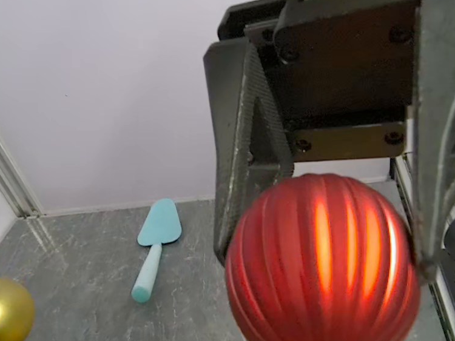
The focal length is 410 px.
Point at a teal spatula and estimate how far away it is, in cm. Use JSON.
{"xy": [160, 231], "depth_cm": 66.7}
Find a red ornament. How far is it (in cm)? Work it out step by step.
Pixel: (322, 278)
Opposite edges: (226, 277), (415, 273)
Apparent size = sqrt((415 - 226)^2 + (277 - 273)^2) = 189 px
True size ≈ 4.6 cm
Depth = focal length * true size / apparent size = 410 * 4.6 / 189 = 10.0 cm
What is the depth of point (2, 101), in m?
0.712
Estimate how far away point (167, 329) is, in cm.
53.3
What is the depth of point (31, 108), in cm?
71.4
